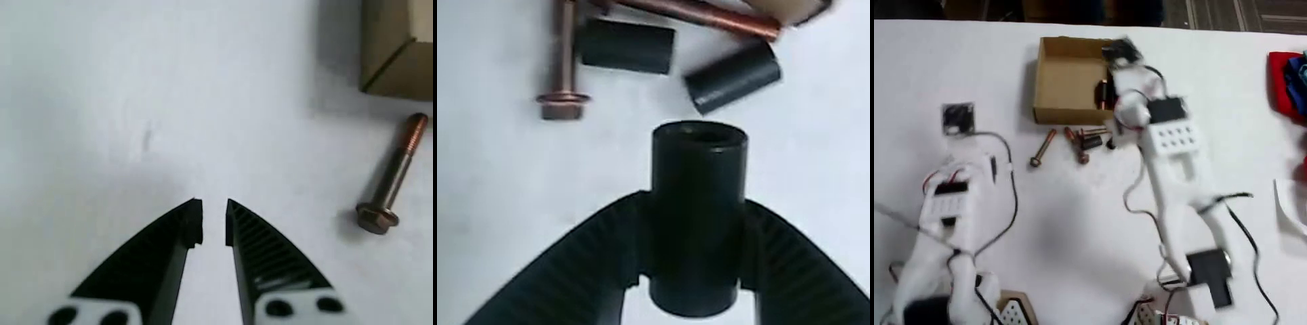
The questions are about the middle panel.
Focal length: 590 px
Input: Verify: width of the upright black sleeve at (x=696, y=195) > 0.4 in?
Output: yes
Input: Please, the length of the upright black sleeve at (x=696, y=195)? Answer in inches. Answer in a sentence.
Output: The physical length of the upright black sleeve at (x=696, y=195) comes to roughly 1.7 in.
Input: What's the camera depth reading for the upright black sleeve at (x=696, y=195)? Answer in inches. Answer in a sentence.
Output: The camera sees the upright black sleeve at (x=696, y=195) at a depth of 4.7 in.
